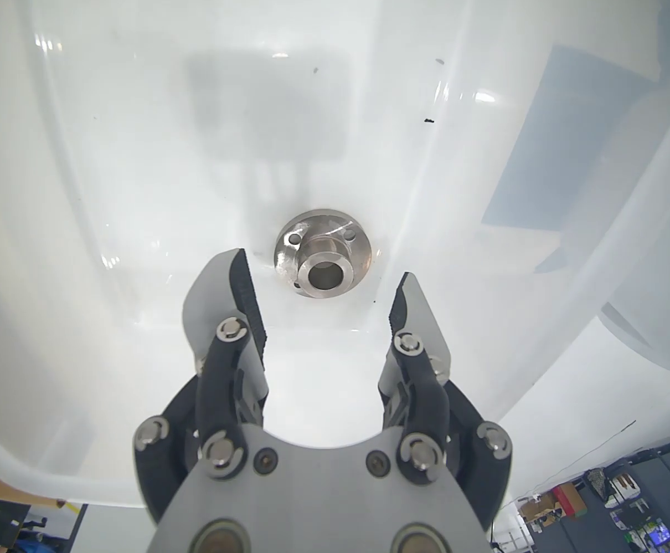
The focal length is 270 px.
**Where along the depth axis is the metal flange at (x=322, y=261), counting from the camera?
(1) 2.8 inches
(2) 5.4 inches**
2

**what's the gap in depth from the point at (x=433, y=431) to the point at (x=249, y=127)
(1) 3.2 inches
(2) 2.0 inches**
2

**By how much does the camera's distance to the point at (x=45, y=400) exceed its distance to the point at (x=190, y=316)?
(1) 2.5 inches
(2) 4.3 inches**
2

